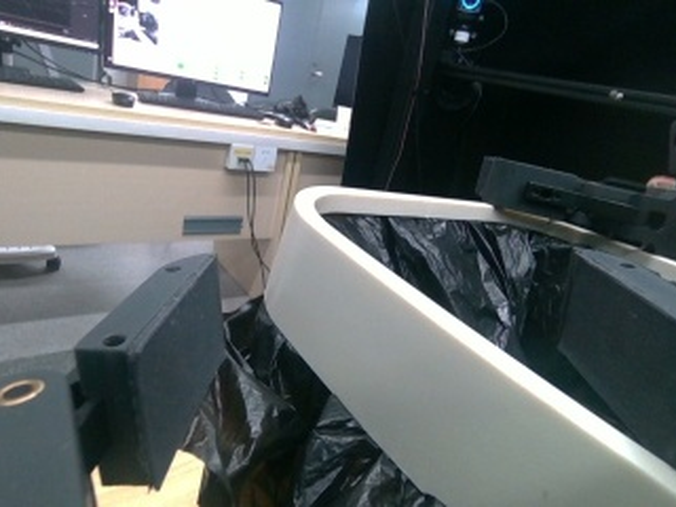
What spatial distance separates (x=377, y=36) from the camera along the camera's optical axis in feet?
4.552

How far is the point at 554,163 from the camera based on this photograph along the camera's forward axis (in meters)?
1.243

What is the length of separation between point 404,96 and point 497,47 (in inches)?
12.07

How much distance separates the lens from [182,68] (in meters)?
1.727

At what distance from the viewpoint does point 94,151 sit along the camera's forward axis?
131.7cm

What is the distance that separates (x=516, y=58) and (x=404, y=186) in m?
0.524

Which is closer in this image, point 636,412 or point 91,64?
point 636,412

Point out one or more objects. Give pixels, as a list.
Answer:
- bag (457, 254)

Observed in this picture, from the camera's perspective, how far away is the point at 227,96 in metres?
1.893

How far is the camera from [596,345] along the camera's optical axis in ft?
0.291

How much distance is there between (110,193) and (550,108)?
4.253 ft

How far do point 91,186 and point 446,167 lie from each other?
1133 millimetres

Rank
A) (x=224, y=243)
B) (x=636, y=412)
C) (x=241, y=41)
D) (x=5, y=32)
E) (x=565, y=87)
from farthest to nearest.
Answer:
(x=224, y=243) > (x=241, y=41) > (x=5, y=32) > (x=565, y=87) > (x=636, y=412)

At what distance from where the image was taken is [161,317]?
7.3 cm

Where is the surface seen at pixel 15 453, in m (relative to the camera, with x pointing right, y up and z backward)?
(-0.037, -0.023, -0.053)

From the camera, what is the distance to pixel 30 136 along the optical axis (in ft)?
4.007

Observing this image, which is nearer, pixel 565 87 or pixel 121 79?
pixel 565 87

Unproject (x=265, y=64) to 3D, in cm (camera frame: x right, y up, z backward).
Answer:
(-30.0, 78.1, -189.2)
